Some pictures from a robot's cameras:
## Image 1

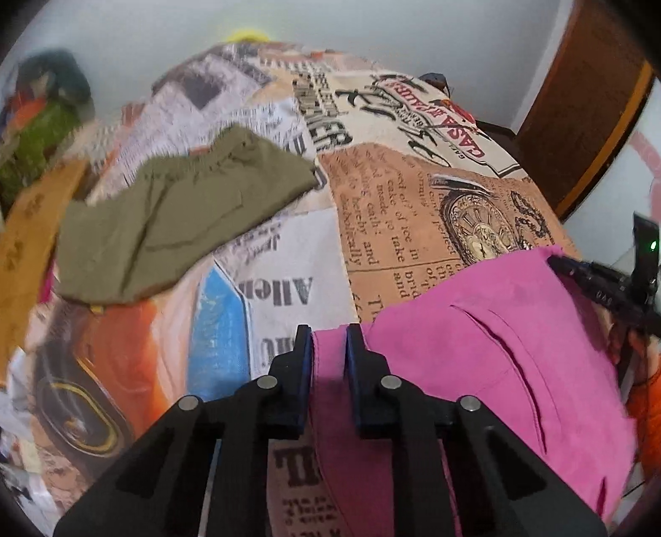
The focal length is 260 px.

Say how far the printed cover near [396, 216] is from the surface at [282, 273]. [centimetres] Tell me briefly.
Roughly 10.0 centimeters in a straight line.

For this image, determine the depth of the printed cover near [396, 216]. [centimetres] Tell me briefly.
19.6 centimeters from the camera.

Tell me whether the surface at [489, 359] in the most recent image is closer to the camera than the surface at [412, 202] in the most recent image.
yes

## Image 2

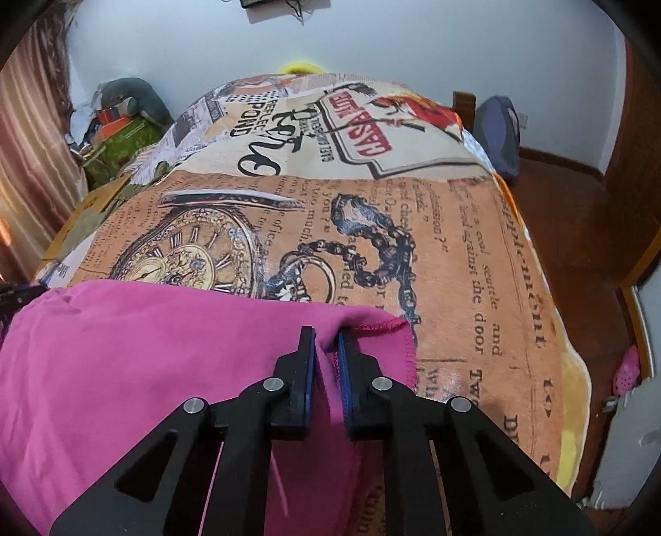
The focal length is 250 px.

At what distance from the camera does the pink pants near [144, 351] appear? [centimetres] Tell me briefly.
Somewhere near 11.7 centimeters.

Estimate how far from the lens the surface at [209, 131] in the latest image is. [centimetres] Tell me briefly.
It's roughly 43.3 centimeters from the lens.

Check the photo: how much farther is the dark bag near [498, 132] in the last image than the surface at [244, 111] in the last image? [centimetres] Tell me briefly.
42.3 centimeters more distance.

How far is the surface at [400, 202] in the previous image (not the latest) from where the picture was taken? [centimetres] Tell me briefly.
Looks like 20.4 centimeters.

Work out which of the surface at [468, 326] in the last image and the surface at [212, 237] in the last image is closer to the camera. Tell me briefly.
The nearer one is the surface at [468, 326] in the last image.

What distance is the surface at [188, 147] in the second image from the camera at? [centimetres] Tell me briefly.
Its depth is about 44.2 centimeters.

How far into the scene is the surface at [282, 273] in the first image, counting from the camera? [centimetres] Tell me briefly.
Approximately 15.6 centimeters.

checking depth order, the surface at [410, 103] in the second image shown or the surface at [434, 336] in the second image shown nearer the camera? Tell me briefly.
Closer: the surface at [434, 336] in the second image shown

